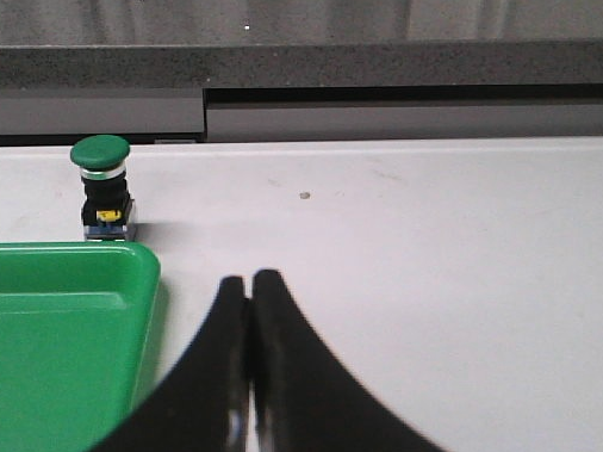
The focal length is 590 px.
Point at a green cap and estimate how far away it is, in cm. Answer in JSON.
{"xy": [99, 152], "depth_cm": 38.4}
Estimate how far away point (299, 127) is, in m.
0.559
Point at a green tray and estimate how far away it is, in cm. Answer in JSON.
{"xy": [6, 346], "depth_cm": 33.8}
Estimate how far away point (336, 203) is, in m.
0.466
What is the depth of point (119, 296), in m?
0.373
